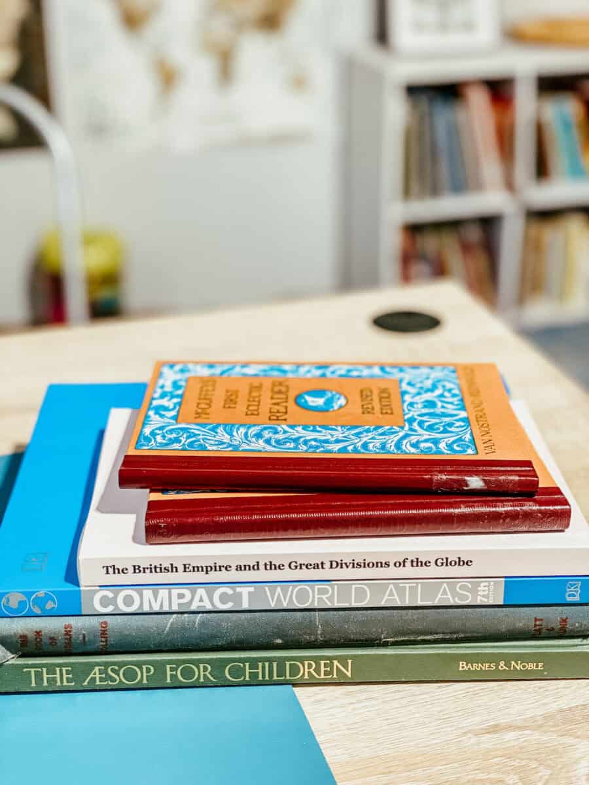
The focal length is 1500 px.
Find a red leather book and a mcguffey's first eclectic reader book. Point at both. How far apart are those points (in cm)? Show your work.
Red leather book: at (343, 515), depth ≈ 68.6 cm
Mcguffey's first eclectic reader book: at (332, 430), depth ≈ 71.7 cm
Gap in the image plane ≈ 3.9 cm
Depth gap = 71.7 − 68.6 = 3.1 cm
Straight-line distance = √(gap in the image plane² + depth gap²) = √(3.9² + 3.1²) = 5.0 cm
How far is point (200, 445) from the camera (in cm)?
70.2
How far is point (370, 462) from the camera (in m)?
0.695
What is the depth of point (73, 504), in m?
0.735
